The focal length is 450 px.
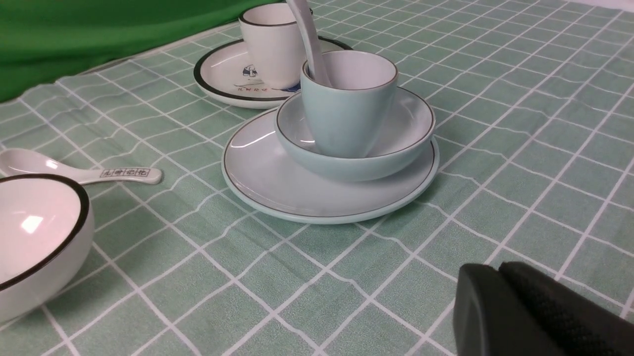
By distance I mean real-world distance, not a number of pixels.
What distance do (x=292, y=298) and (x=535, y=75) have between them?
0.404 meters

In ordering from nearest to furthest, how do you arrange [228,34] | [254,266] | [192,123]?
[254,266], [192,123], [228,34]

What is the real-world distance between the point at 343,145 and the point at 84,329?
215 mm

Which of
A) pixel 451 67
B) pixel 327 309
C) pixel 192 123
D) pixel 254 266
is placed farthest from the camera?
pixel 451 67

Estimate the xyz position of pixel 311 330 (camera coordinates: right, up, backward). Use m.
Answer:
(-0.004, -0.087, -0.264)

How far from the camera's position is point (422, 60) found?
0.565 meters

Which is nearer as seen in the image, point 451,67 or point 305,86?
point 305,86

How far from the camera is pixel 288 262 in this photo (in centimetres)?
30.5

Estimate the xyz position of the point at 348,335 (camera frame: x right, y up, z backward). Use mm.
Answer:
(17, -89, -261)

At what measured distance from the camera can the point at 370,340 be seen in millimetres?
257

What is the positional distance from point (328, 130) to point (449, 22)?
1.393ft

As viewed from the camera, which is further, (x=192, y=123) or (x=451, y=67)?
(x=451, y=67)

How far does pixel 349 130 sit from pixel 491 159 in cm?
13.8

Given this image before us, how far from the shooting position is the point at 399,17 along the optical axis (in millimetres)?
696

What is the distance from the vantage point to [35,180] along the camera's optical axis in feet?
1.006

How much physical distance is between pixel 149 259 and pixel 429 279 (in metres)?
0.191

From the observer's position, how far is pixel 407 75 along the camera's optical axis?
530 millimetres

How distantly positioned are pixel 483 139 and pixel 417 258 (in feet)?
0.552

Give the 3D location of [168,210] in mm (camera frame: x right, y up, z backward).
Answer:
(-119, -21, -355)

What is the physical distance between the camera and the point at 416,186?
33.8 cm

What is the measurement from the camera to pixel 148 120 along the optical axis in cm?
46.7

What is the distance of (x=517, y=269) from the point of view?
0.350ft

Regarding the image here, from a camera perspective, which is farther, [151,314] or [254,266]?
[254,266]
